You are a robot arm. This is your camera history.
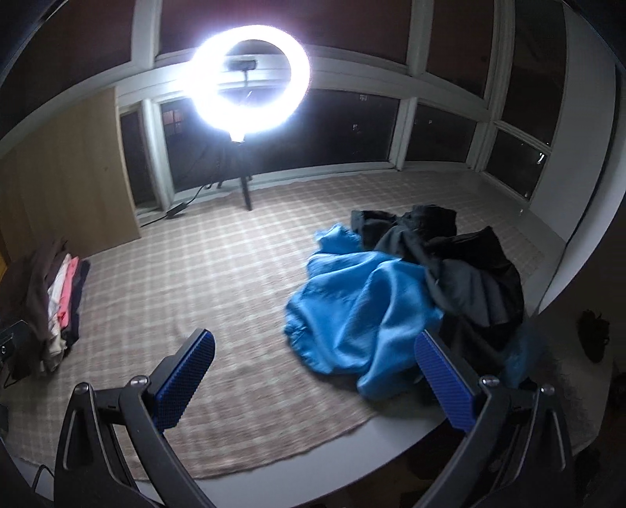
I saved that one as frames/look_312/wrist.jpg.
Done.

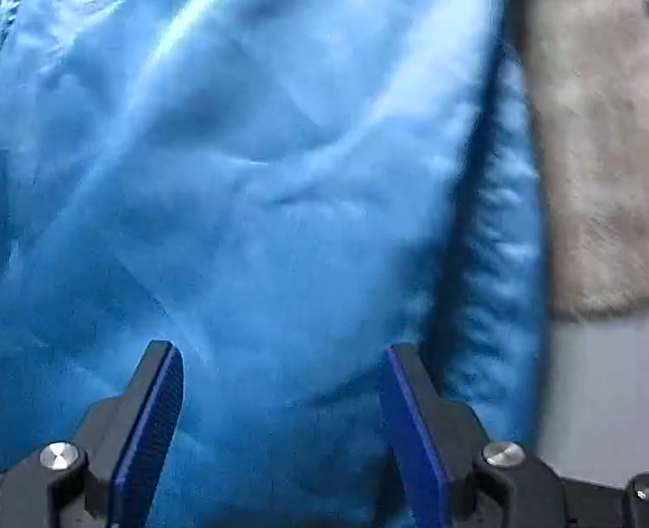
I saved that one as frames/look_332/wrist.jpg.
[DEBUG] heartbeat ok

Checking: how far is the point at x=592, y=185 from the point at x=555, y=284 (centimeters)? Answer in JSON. {"estimate_cm": 3.7}
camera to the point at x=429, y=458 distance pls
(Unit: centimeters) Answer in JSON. {"estimate_cm": 8.2}
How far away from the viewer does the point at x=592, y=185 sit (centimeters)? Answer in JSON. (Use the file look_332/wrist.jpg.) {"estimate_cm": 16.1}
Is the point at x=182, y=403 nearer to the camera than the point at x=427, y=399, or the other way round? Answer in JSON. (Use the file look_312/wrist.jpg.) {"estimate": "point at x=182, y=403"}
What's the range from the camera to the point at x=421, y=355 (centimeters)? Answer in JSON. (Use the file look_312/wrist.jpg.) {"estimate_cm": 9.8}
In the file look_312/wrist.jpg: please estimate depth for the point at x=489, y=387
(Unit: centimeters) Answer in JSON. {"estimate_cm": 5.5}
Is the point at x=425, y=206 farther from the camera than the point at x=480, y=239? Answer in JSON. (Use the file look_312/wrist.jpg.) {"estimate": true}
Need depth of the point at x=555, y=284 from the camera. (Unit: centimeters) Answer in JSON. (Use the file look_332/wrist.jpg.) {"estimate_cm": 15.7}
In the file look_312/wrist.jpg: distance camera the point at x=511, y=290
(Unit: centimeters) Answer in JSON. {"estimate_cm": 31.2}
